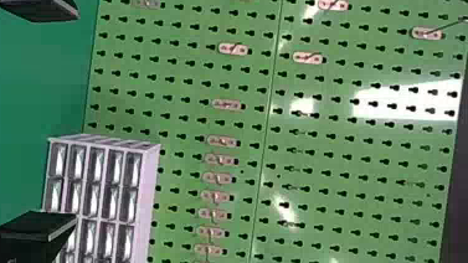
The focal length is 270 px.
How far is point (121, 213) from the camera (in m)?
0.583
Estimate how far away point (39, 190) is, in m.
0.583
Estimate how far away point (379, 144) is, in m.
0.712
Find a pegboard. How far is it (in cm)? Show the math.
Pixel: (407, 98)
Edge pixels: (86, 114), (456, 114)
Size in the image = 456 - 86 = 370 px
Actual size ≈ 103.6 cm
Depth = focal length · actual size / size in the image = 270 · 103.6 / 370 = 75.6 cm
